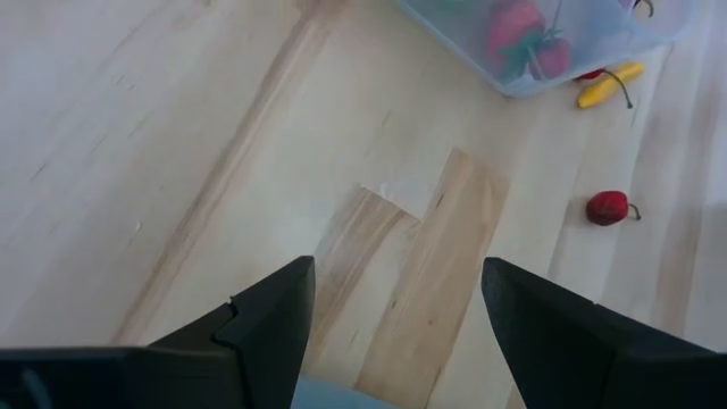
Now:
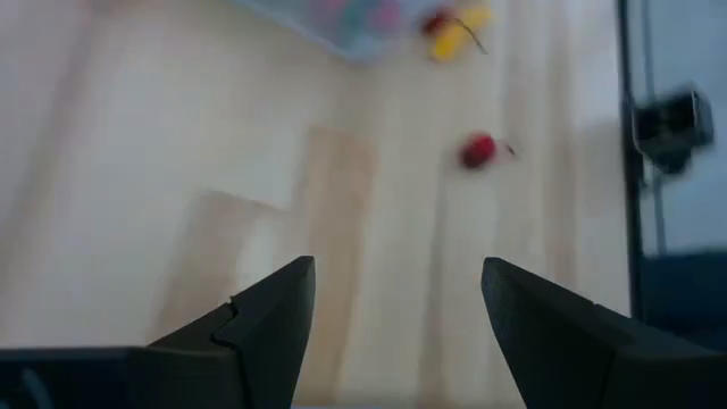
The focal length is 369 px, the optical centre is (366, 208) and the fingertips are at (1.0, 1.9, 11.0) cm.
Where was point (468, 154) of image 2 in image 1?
[594, 205]
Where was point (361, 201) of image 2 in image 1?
[487, 227]
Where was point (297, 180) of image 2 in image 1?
[435, 195]
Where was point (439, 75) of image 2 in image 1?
[580, 123]
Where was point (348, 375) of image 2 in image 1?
[446, 385]
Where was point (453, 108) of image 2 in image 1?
[588, 157]
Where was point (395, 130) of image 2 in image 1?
[530, 167]
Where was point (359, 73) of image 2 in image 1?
[507, 109]
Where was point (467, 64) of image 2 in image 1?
[610, 116]
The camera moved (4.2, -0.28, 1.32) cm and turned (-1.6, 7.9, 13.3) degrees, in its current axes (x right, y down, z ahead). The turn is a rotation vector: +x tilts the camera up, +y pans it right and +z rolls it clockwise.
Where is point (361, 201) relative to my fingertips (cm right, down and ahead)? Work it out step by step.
In image 1: (487, 227)
Lens distortion: small
With the camera's turn undone = (487, 227) rotated by (1.6, -7.9, -13.3) degrees = (433, 195)
Shift in x = 433 - 361 = 72 px
Pixels from centre = 433 - 366 = 67 px
Depth = (focal length * move right - pixels from centre * move ahead) / shift = (369 * 4.2 - 67 * 1.32) / 72 = (1549.8 - 88.44) / 72 = 1461.36 / 72 = 20.3 cm
Right of the camera = (x - centre x) * depth / focal length = (361 - 366) * 20.3 / 369 = -0.3 cm
Down from the camera = (y - centre y) * depth / focal length = (201 - 208) * 20.3 / 369 = -0.4 cm
Offset = (right, down, depth) - fingertips = (-0.3, -0.4, 20.3) - (1.0, 1.9, 11.0) = (-1.3, -2.3, 9.3) cm
Is that point where the fingertips would close? no
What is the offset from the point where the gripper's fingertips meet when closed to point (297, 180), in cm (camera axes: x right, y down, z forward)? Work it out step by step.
In image 1: (435, 195)
Lens distortion: small
With the camera's turn undone = (435, 195) rotated by (1.6, -7.9, -13.3) degrees = (378, 176)
Shift in x = 378 - 297 = 81 px
Pixels from centre = 378 - 366 = 12 px
Depth = (focal length * move right - pixels from centre * move ahead) / shift = (369 * 4.2 - 12 * 1.32) / 81 = (1549.8 - 15.84) / 81 = 1533.96 / 81 = 18.9 cm
Right of the camera = (x - centre x) * depth / focal length = (297 - 366) * 18.9 / 369 = -3.5 cm
Down from the camera = (y - centre y) * depth / focal length = (180 - 208) * 18.9 / 369 = -1.4 cm
Offset = (right, down, depth) - fingertips = (-3.5, -1.4, 18.9) - (1.0, 1.9, 11.0) = (-4.5, -3.3, 7.9) cm
Is that point where the fingertips would close? no
